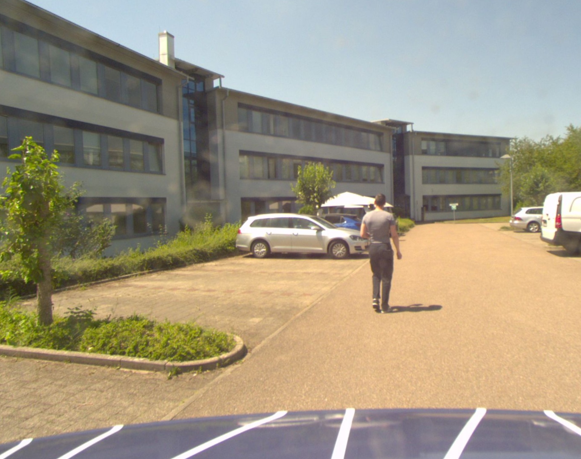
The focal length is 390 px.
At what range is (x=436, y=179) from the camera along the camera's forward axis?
137ft

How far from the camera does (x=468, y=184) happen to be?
1693 inches

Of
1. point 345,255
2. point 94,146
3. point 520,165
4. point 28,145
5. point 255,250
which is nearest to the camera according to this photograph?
point 345,255

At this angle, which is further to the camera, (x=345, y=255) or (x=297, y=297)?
(x=345, y=255)

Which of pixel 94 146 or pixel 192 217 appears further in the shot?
pixel 192 217

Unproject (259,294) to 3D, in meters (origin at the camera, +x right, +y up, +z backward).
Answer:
(-0.56, -1.33, -8.22)

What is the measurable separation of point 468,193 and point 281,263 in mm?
37660

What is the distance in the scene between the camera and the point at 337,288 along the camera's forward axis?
8.45m

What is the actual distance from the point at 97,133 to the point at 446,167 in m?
35.4

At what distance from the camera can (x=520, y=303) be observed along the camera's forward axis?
617 cm

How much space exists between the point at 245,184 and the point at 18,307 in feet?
66.5

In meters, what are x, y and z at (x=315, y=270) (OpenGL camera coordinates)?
(0.81, -1.15, -10.95)

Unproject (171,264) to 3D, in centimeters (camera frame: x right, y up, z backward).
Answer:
(-315, -96, -1141)

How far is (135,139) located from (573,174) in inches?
1253

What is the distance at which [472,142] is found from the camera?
4291 centimetres

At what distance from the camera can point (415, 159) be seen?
40574 millimetres

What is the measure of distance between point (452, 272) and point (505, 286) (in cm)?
200

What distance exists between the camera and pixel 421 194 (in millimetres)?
41090

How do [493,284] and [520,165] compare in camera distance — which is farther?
[520,165]

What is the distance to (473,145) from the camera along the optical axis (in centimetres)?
4308

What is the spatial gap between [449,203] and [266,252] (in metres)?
35.5

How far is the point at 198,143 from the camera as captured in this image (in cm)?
2580

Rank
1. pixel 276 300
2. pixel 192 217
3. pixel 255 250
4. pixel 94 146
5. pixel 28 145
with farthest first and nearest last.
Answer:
pixel 192 217
pixel 94 146
pixel 28 145
pixel 255 250
pixel 276 300
